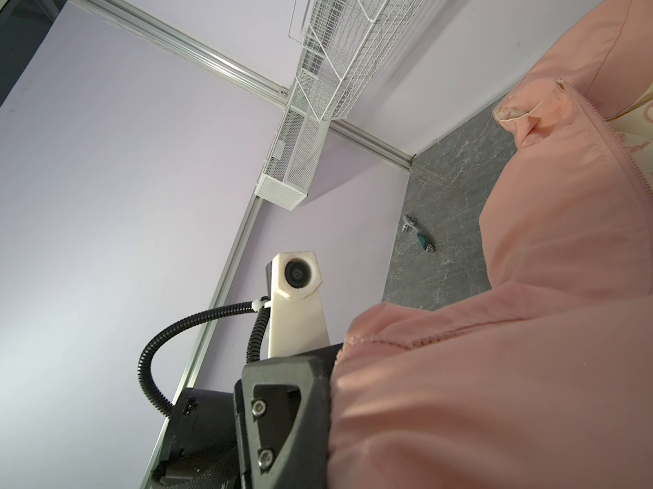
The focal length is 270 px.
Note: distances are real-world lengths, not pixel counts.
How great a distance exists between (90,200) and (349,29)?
2.056 feet

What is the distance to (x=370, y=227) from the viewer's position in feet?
2.568

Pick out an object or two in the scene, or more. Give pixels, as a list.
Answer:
- jacket (548, 338)

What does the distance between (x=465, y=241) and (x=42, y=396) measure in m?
0.823

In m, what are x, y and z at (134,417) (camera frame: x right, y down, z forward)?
(-0.380, 0.320, 0.556)

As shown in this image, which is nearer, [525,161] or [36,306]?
[525,161]

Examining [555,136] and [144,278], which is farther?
[144,278]

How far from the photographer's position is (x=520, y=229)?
33.2 cm

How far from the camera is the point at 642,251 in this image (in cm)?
22.8

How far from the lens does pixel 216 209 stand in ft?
2.142

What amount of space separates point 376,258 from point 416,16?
20.22 inches

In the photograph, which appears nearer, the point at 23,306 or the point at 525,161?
the point at 525,161

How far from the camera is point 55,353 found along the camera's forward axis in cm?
53.2

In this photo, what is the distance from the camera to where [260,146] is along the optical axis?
0.704 meters

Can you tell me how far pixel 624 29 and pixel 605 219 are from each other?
0.294 m

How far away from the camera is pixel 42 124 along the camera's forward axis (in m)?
0.571

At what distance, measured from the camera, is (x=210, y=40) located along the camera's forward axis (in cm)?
64.6

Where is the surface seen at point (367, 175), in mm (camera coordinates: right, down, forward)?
(122, -195, 809)
